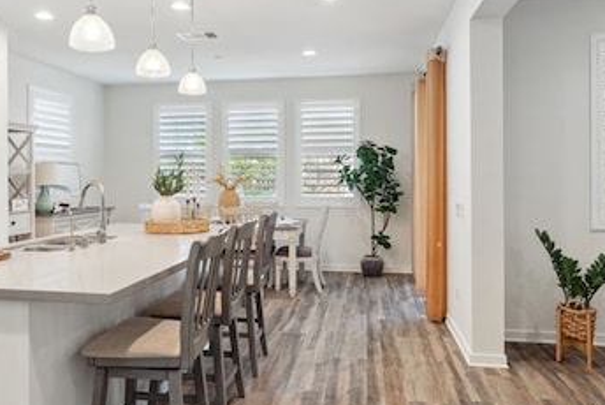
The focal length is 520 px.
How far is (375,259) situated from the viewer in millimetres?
6814

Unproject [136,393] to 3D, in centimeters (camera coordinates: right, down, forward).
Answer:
(-80, 91, 247)

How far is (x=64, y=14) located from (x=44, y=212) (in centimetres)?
241

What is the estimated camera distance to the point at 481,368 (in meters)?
3.65

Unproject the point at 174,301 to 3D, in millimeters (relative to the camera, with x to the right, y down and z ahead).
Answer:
(-715, 550, 2877)

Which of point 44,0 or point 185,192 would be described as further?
point 185,192

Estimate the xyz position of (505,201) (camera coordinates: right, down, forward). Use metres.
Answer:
(1.61, -0.01, 4.27)

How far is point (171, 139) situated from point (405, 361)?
196 inches

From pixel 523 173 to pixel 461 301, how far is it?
1127 mm

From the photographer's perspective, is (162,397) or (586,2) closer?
(162,397)

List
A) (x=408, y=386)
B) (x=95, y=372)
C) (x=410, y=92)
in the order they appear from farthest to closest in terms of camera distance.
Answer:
(x=410, y=92), (x=408, y=386), (x=95, y=372)

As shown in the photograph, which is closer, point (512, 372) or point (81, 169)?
point (512, 372)

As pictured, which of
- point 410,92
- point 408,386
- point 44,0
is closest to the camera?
point 408,386

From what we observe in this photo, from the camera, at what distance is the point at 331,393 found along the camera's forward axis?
10.5 feet

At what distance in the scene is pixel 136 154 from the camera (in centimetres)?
756

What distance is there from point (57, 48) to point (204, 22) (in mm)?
1943

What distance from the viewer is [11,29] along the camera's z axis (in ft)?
15.3

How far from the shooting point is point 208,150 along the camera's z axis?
7.36 meters

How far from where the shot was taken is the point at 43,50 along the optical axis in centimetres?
544

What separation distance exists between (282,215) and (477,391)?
4332 millimetres

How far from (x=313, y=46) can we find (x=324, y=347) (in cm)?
315

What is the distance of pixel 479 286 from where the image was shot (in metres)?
3.75

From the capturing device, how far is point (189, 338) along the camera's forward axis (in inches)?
81.4
